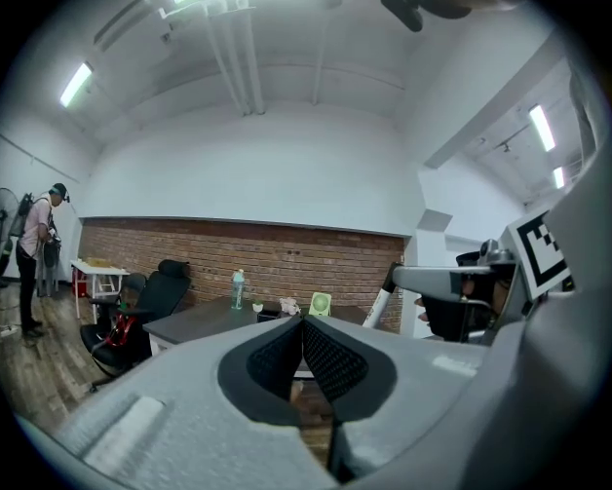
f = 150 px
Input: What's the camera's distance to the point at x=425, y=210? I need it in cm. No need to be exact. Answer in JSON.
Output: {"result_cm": 110}
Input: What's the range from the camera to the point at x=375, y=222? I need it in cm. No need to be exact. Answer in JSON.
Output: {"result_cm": 126}
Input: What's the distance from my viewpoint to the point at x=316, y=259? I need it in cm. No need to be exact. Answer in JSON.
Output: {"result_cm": 132}
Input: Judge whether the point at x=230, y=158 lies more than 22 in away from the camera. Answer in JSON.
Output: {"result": true}
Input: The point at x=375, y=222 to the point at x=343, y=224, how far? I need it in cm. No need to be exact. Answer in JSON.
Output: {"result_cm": 32}
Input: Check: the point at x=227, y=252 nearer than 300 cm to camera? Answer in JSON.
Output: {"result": true}
